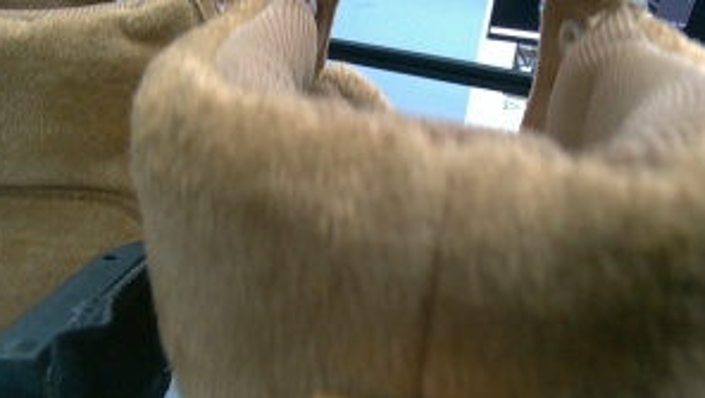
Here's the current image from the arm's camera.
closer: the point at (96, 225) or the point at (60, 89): point at (60, 89)
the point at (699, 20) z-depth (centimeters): 129.5
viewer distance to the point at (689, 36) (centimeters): 131.3
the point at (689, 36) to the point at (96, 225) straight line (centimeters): 154.3
